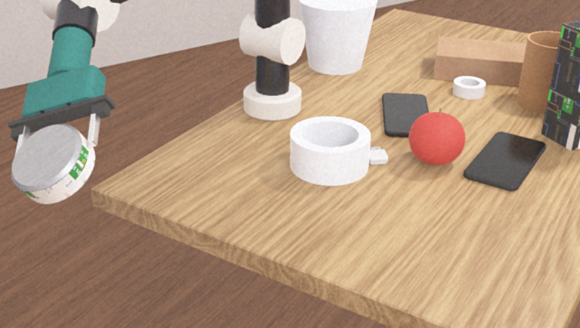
closest to lens, point (448, 44) or the plug at (377, 156): the plug at (377, 156)
depth excess of point (7, 179) over the phone at (505, 161): 176.3 centimetres
estimated depth of point (280, 31): 105.2 centimetres
point (569, 60) distance from viewpoint: 101.1 centimetres
point (252, 95) z-depth: 111.3 centimetres
depth at point (265, 12): 105.2 centimetres
point (566, 85) camera distance: 102.6 centimetres
